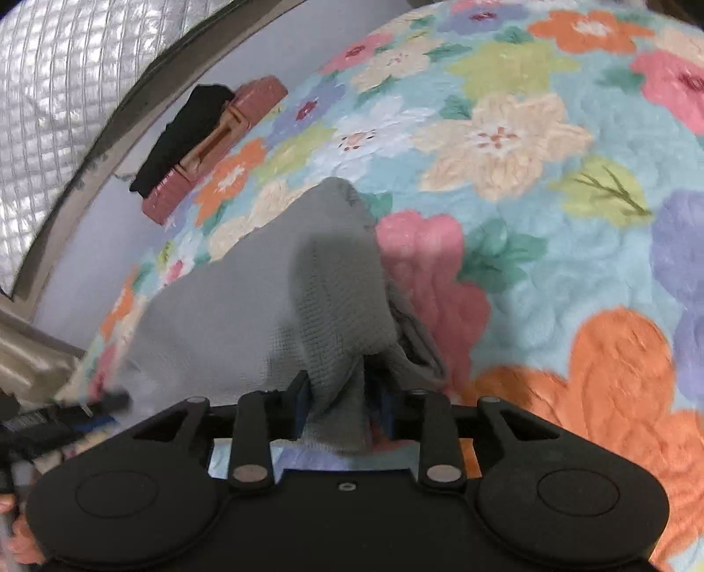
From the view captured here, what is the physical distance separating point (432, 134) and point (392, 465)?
0.262 m

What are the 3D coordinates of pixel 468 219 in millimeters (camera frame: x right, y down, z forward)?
(79, -56, 195)

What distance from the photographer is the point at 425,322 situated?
17.8 centimetres

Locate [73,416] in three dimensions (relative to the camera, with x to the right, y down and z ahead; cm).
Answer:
(-19.5, 7.9, 16.4)

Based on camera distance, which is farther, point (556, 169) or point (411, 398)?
point (556, 169)

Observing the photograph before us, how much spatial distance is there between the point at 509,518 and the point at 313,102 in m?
0.554

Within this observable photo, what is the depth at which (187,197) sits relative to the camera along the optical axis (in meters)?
0.571

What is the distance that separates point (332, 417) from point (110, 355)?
0.591 meters

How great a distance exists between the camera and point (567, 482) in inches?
1.81

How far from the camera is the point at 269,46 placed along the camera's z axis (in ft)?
2.450

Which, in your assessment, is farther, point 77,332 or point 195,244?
point 77,332

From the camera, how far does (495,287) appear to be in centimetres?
16.2

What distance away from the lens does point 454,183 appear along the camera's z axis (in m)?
0.216

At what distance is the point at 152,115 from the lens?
2.278ft

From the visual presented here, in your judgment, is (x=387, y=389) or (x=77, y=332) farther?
(x=77, y=332)

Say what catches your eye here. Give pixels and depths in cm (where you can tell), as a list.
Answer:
- bedspread (528,175): 18.1 cm
- quilted white panel (66,88)

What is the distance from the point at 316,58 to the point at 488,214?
3.292 feet

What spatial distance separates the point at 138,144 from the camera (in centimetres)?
71.8
